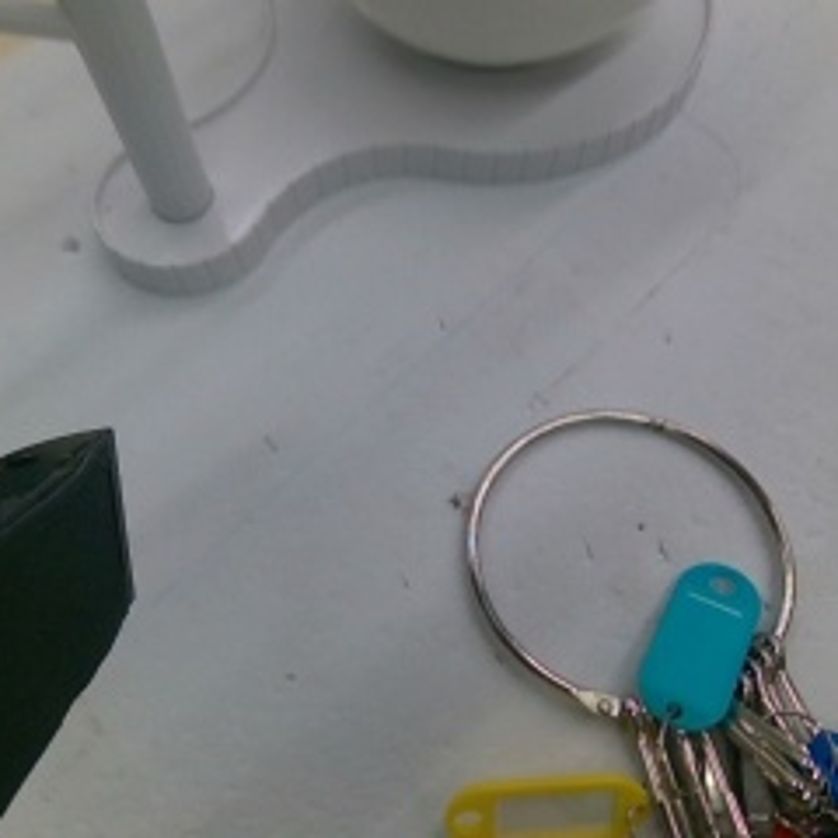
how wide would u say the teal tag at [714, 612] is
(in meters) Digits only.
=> 0.021
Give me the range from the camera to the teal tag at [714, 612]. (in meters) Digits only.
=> 0.197
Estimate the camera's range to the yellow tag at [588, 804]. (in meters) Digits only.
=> 0.182
